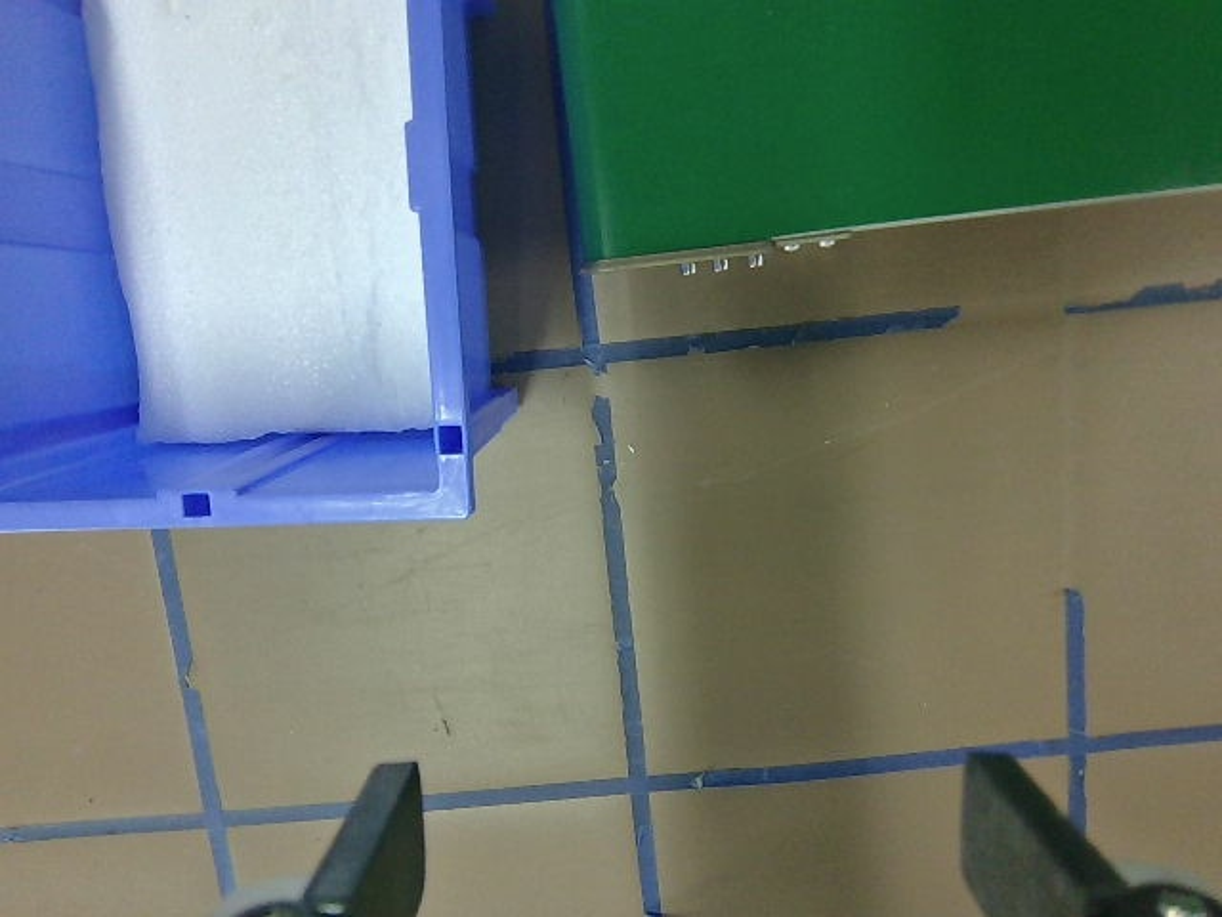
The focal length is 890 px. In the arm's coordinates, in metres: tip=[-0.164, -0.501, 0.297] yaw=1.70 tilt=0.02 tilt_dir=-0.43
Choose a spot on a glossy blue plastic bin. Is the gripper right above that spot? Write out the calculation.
Glossy blue plastic bin: at (73, 463)
Going straight down, the gripper lands at: (650, 497)
Gap right in the picture ≈ -0.245 m
Gap up in the picture ≈ 0.034 m
Picture right, in the arm's axes = (cos(yaw), sin(yaw)) = (cos(1.70), sin(1.70)) = (-0.129, 0.992)
Picture up, in the arm's axes = (-sin(yaw), cos(yaw)) = (-0.992, -0.129)
Move = gap right × picture right + gap up × picture up = -0.245 × (-0.129, 0.992) + 0.034 × (-0.992, -0.129) = (-0.002, -0.247) m
New position = tip + move = (-0.164, -0.501) + (-0.002, -0.247) = (-0.166, -0.748) m
Distance to move = √((-0.002)² + (-0.247)²) = 0.247 m
Lined up (within 0.02 m)? 0.247 ≥ 0.02, so no
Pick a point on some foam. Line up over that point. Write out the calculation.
Foam: at (252, 115)
Going straight down, the gripper lands at: (650, 497)
Gap right in the picture ≈ -0.174 m
Gap up in the picture ≈ 0.182 m
Picture right, in the arm's axes = (cos(yaw), sin(yaw)) = (cos(1.70), sin(1.70)) = (-0.129, 0.992)
Picture up, in the arm's axes = (-sin(yaw), cos(yaw)) = (-0.992, -0.129)
Move = gap right × picture right + gap up × picture up = -0.174 × (-0.129, 0.992) + 0.182 × (-0.992, -0.129) = (-0.158, -0.196) m
New position = tip + move = (-0.164, -0.501) + (-0.158, -0.196) = (-0.322, -0.697) m
Distance to move = √((-0.158)² + (-0.196)²) = 0.252 m
Already lined up (within 0.02 m)? 0.252 ≥ 0.02, so no
